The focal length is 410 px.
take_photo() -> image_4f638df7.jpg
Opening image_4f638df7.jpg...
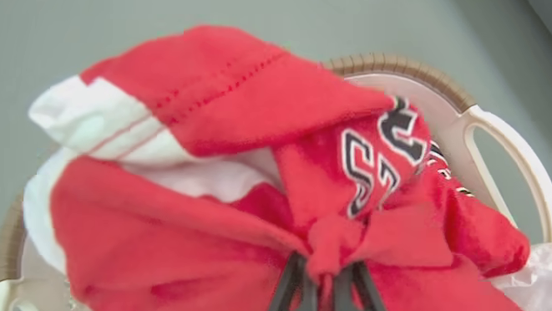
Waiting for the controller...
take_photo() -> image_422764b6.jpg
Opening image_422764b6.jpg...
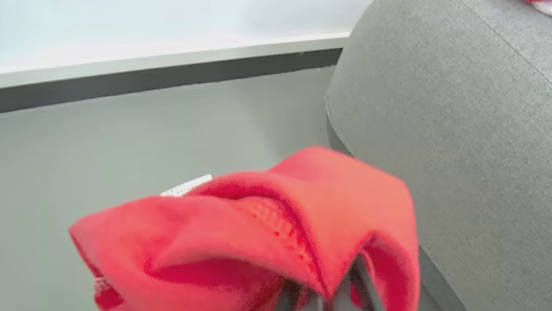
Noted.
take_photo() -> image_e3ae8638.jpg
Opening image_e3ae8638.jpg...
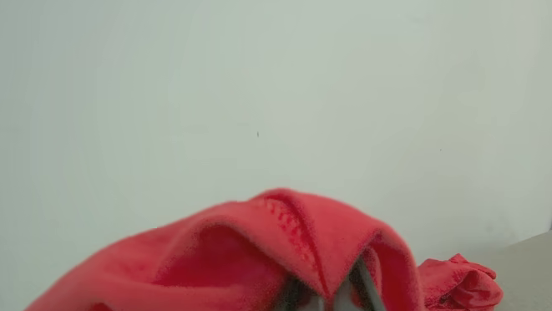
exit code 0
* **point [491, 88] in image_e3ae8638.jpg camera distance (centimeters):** 112.9
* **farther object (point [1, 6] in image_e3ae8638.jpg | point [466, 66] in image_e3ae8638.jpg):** point [466, 66] in image_e3ae8638.jpg
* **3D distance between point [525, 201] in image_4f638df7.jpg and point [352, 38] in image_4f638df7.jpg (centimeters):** 25.2
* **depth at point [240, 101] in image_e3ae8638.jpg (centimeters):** 73.5
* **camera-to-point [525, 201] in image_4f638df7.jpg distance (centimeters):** 39.5
